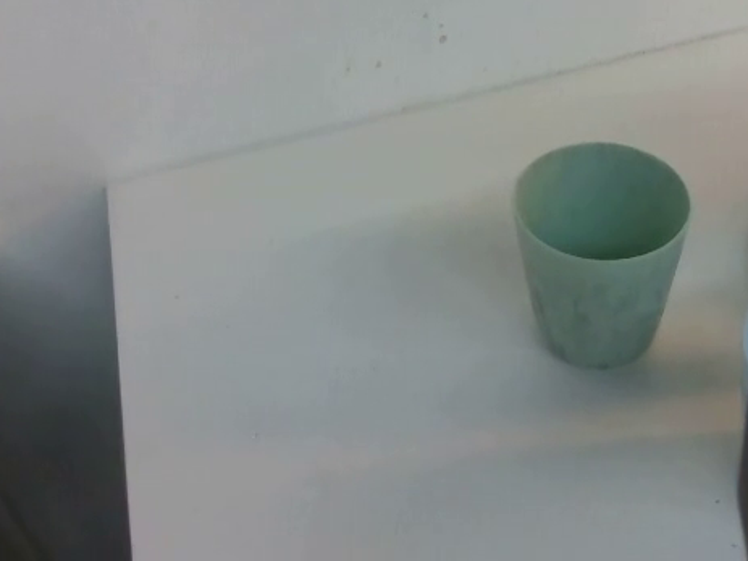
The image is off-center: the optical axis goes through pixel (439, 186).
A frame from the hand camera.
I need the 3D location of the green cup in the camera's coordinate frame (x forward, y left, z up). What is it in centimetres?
(48.9, -8.1, -1.2)
